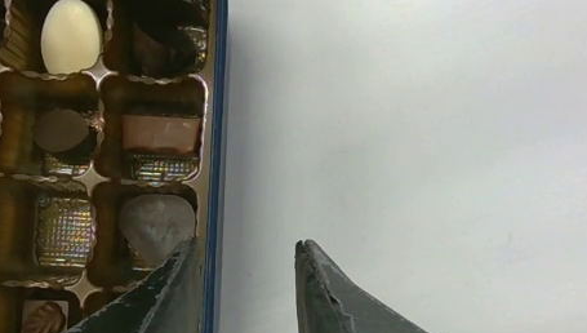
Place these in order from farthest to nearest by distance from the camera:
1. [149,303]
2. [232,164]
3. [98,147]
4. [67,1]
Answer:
1. [232,164]
2. [67,1]
3. [98,147]
4. [149,303]

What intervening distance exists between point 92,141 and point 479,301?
0.20m

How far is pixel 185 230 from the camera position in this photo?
23.4 centimetres

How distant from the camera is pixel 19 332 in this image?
0.23m

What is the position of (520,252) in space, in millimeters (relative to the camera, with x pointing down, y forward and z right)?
(41, 275, 109)

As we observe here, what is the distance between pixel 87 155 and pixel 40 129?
0.074 ft

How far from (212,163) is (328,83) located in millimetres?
92

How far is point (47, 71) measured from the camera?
248 millimetres

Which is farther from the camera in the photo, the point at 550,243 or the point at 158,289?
the point at 550,243

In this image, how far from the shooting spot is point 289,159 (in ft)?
0.89

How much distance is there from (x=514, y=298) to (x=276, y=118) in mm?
143

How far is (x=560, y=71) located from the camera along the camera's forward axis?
289mm

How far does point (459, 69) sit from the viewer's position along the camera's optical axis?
285mm

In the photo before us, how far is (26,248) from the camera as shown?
241 millimetres

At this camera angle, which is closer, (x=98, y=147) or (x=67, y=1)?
(x=98, y=147)

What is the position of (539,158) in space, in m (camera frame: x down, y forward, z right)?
(-0.004, 0.282, 0.120)

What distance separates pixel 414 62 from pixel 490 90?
0.04 m

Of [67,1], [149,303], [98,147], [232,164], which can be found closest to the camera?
[149,303]

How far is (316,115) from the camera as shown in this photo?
0.903 feet

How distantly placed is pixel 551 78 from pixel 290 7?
0.13 m

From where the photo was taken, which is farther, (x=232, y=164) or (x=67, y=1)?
(x=232, y=164)

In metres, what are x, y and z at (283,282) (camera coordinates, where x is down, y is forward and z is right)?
(0.055, 0.263, -0.005)

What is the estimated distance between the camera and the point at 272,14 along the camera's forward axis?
0.919 ft
